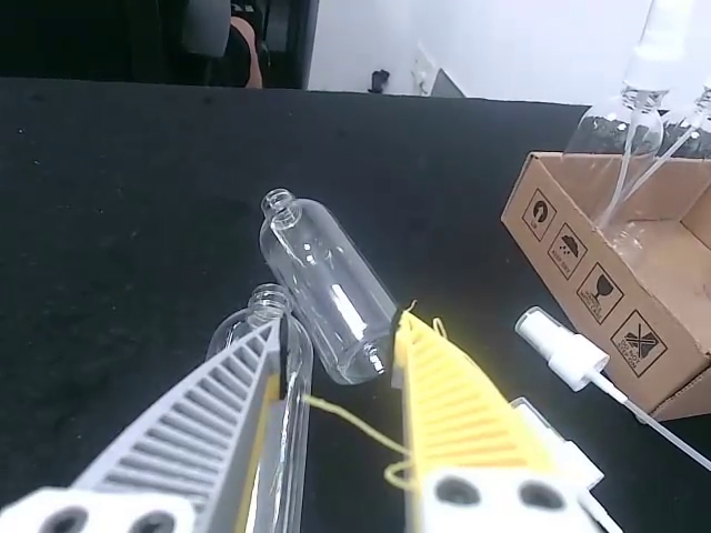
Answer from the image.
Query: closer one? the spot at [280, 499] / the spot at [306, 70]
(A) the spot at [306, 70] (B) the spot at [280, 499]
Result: B
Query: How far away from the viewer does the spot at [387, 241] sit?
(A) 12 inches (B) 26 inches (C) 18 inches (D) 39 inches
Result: A
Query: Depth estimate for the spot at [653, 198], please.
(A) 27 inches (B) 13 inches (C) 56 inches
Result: B
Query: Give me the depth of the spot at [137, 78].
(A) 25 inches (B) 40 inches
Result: A
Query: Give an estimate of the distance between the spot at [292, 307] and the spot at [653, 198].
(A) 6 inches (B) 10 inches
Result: B
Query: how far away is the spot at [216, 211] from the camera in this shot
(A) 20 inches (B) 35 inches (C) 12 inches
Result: C
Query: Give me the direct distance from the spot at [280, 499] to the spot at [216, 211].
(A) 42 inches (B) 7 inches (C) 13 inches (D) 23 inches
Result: B
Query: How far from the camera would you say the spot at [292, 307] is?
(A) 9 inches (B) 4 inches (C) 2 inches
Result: A
